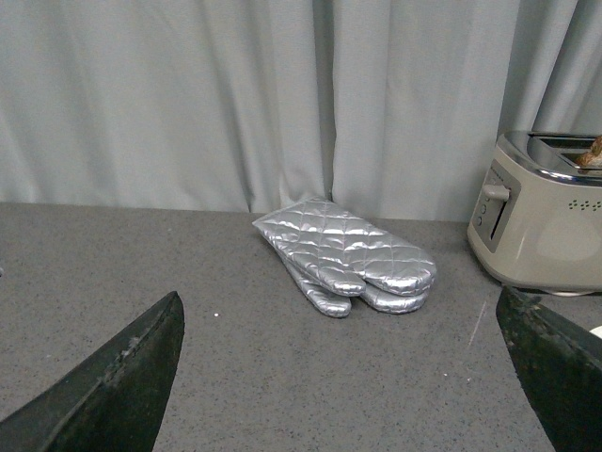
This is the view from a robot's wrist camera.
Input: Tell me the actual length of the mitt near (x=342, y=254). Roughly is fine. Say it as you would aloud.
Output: twenty-nine centimetres
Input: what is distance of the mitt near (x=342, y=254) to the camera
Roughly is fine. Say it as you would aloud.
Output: fifty-six centimetres
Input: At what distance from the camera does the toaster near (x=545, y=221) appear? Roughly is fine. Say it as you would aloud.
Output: forty-seven centimetres
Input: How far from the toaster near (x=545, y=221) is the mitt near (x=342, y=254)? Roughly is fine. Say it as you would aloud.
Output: twenty-seven centimetres
